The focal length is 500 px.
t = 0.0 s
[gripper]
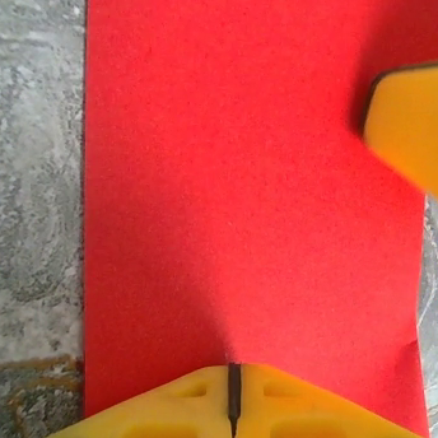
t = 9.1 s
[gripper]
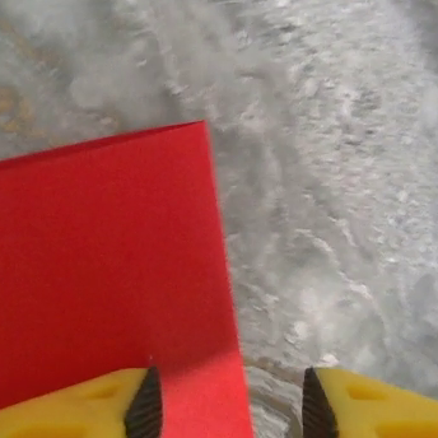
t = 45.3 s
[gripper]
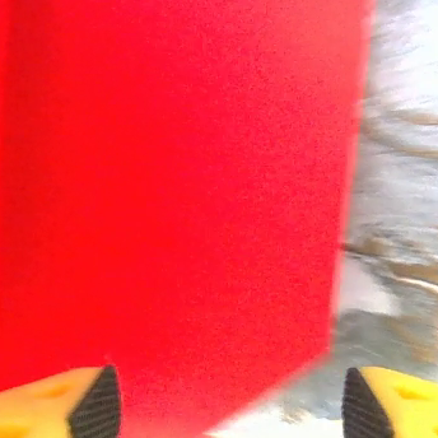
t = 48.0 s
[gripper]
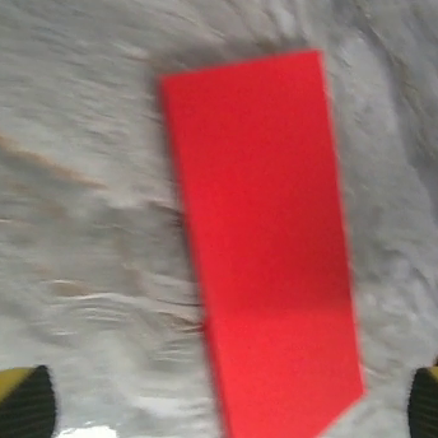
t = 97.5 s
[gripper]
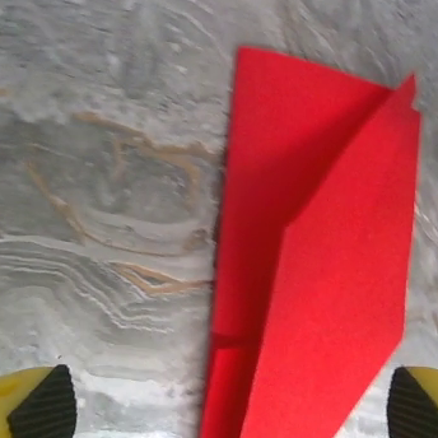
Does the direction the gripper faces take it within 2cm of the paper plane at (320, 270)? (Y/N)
N
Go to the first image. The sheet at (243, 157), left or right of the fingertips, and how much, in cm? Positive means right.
0.2
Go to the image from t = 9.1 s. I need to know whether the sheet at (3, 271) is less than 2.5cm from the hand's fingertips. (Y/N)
N
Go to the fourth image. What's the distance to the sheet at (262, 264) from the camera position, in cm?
22.3
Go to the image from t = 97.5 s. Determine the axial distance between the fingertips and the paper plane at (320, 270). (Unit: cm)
8.1
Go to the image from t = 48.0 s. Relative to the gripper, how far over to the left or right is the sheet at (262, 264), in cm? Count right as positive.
1.5
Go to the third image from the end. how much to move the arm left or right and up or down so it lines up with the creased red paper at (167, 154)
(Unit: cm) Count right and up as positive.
[-1.5, 3.1]
